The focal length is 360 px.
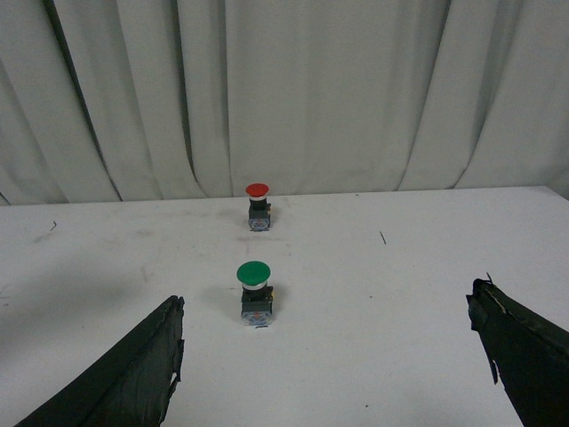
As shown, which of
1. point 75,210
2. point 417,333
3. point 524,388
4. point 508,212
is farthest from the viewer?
point 75,210

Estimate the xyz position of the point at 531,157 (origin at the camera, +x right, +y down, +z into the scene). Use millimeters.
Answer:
(473, -117, 674)

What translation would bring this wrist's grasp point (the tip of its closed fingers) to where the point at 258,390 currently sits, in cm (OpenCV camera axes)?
(-3.5, 15.3, 25.8)

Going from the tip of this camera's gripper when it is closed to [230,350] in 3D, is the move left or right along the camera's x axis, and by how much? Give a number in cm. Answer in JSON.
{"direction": "left", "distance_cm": 6.9}

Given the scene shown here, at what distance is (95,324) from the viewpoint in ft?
1.443

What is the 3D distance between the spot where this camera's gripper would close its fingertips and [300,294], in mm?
383

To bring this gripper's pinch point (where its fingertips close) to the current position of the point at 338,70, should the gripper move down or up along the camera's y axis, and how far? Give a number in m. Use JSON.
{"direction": "up", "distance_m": 0.260}

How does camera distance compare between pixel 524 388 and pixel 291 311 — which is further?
pixel 291 311

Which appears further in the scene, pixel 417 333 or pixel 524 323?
pixel 417 333

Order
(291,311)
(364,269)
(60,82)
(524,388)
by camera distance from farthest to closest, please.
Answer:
(60,82) > (364,269) > (291,311) > (524,388)

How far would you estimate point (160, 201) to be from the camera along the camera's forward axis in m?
0.708

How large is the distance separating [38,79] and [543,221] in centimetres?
87.1

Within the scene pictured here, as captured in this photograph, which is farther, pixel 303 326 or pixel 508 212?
pixel 508 212

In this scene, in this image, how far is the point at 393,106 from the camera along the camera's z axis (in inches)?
24.05

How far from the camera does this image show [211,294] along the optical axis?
1.570 feet

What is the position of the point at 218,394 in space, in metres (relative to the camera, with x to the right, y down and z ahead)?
(-0.067, 0.178, 0.355)

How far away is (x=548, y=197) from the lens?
2.236 ft

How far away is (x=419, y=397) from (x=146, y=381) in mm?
346

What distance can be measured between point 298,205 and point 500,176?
0.409 meters

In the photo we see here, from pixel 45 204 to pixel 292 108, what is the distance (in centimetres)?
53.2

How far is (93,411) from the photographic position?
0.196 ft

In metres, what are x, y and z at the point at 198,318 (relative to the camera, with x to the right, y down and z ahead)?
(-0.108, 0.126, 0.444)

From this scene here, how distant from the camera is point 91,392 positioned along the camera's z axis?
6.3 centimetres

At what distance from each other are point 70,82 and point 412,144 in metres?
0.598

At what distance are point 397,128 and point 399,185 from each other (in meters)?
0.124

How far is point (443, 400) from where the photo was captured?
0.342 m

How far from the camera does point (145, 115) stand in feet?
1.950
